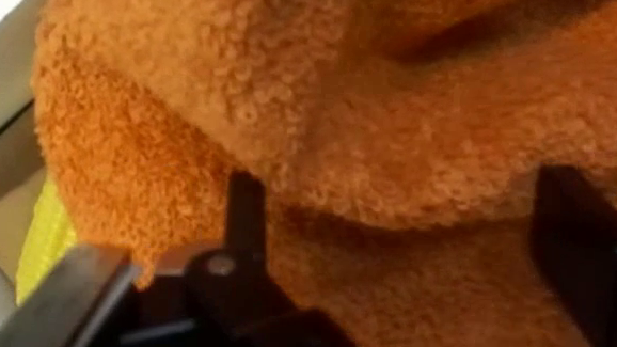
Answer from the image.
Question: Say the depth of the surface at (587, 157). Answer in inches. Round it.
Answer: Close to 6 in.

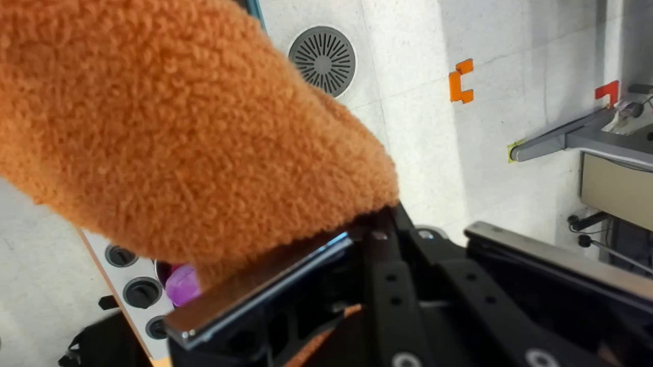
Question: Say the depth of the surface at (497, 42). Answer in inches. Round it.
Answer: Close to 55 in.

